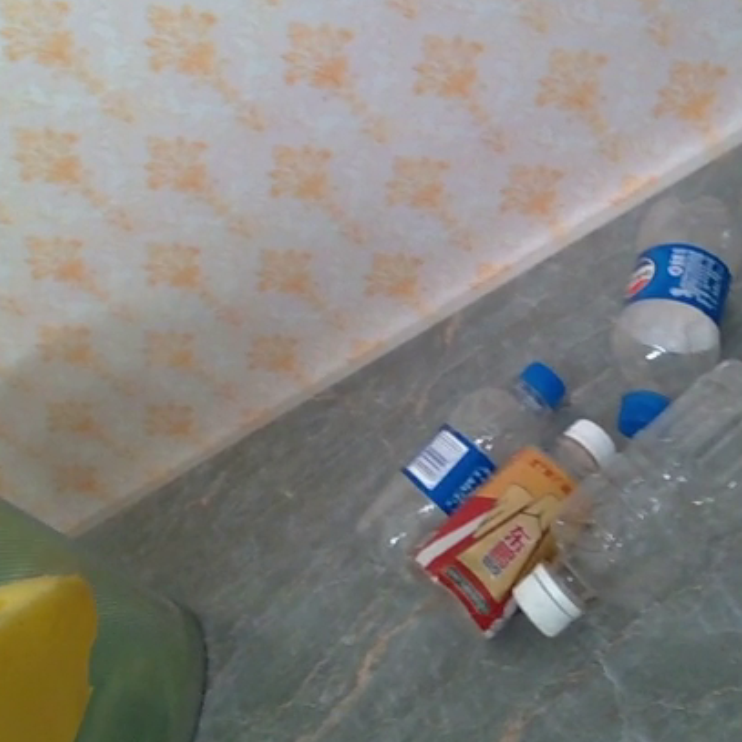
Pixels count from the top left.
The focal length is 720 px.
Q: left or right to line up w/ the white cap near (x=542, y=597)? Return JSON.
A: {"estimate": "right"}
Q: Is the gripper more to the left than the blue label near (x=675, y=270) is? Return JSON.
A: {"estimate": true}
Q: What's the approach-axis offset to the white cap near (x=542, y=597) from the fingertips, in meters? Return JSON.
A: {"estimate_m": 0.188}
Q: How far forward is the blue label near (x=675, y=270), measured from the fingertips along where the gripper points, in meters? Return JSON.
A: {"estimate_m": 0.321}
